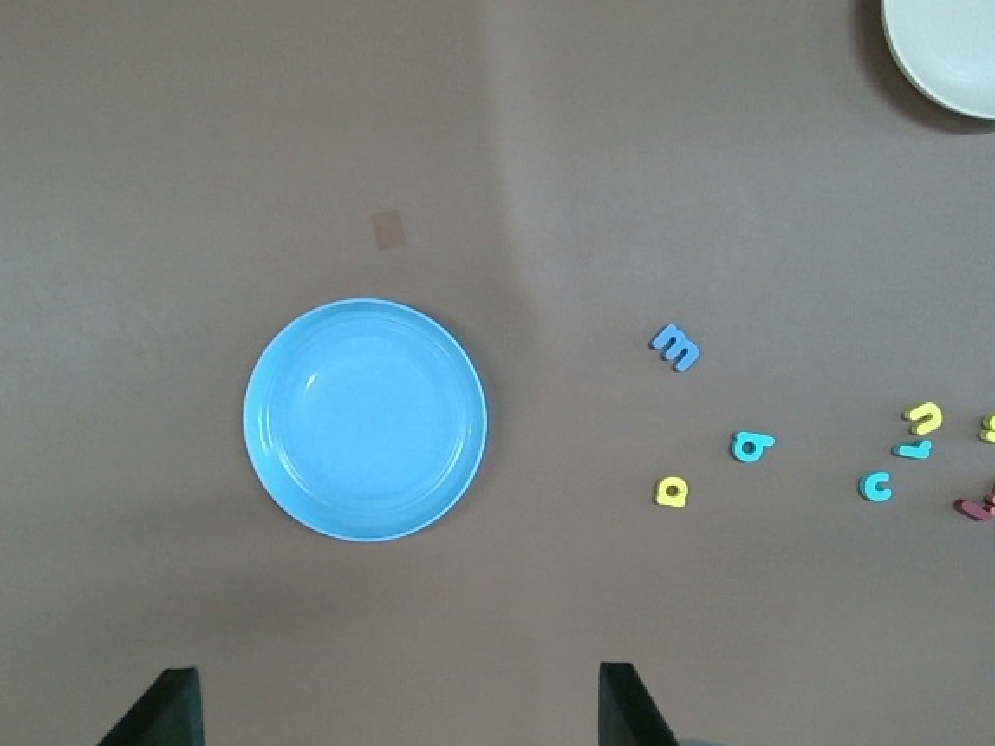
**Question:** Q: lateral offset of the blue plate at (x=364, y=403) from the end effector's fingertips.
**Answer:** Left by 5.8 centimetres.

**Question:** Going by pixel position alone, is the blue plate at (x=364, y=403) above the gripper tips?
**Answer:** Yes.

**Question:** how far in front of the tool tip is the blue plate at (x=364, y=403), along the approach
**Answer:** 40.5 centimetres.

